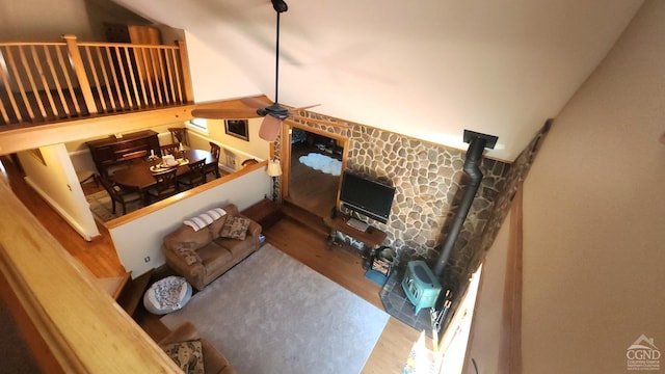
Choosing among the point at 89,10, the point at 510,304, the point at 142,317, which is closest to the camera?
the point at 510,304

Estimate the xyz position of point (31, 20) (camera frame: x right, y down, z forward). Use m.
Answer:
(-4.69, -2.60, 4.14)

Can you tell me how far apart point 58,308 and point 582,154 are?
6.73 feet

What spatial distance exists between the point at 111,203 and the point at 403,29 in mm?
6819

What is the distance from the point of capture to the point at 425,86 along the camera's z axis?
271 cm

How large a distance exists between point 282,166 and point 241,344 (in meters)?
3.59

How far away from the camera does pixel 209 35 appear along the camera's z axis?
3.84 metres

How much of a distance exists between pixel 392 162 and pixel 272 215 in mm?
2903

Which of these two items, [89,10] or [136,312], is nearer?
[136,312]

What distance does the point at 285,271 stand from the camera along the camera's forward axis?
489 centimetres

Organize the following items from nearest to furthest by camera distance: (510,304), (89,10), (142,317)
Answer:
1. (510,304)
2. (142,317)
3. (89,10)

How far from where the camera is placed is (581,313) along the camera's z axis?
0.80m

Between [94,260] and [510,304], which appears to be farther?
[94,260]

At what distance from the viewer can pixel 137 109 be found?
153 inches

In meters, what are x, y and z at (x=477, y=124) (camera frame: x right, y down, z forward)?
(1.66, -0.72, 3.04)

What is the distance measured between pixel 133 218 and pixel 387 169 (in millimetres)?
4117

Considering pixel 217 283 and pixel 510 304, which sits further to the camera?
pixel 217 283

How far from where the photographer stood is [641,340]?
550mm

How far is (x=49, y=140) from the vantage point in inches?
126

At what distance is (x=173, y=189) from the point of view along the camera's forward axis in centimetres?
604

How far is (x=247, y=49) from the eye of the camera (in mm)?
3639

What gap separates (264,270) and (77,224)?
3498 millimetres

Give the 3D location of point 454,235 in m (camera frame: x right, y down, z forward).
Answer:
(1.86, 0.74, 4.05)
